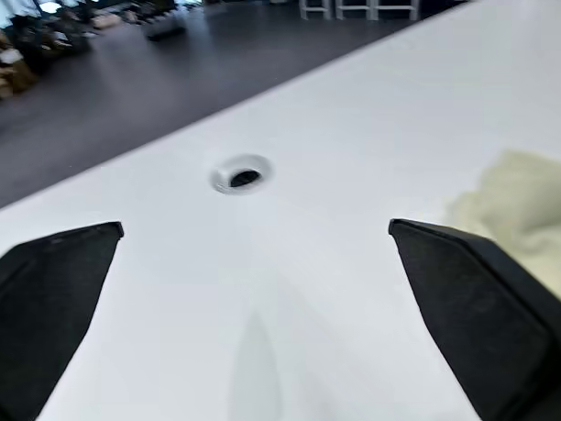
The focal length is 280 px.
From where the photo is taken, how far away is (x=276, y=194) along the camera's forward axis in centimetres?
26.2

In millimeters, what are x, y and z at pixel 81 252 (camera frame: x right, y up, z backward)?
(-57, -12, -78)

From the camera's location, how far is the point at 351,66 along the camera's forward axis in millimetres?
489

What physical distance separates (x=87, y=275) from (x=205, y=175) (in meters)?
0.235

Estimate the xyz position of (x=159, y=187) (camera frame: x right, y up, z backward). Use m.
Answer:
(-0.132, 0.025, -0.303)

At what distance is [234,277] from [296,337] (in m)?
0.063

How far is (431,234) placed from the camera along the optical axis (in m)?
0.077

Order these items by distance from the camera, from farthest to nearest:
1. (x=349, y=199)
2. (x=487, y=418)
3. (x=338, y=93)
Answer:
1. (x=338, y=93)
2. (x=349, y=199)
3. (x=487, y=418)

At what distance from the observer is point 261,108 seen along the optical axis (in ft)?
1.357

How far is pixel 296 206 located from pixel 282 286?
0.084 meters

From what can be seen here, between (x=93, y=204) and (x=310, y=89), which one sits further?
(x=310, y=89)

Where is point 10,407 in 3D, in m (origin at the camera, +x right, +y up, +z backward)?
(-0.053, -0.039, -0.050)

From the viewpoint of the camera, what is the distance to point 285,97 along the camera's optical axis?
434 millimetres

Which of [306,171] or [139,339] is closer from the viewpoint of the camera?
[139,339]

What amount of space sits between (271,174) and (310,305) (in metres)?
0.156

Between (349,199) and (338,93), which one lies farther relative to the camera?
(338,93)

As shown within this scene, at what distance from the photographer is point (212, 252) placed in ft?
0.710

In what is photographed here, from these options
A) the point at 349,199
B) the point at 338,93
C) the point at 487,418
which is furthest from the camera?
the point at 338,93

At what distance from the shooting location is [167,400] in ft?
0.461

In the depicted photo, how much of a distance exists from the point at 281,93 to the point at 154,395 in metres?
0.423

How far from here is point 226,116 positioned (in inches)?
16.18

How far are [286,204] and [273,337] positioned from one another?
120 millimetres

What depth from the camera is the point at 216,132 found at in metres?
0.377
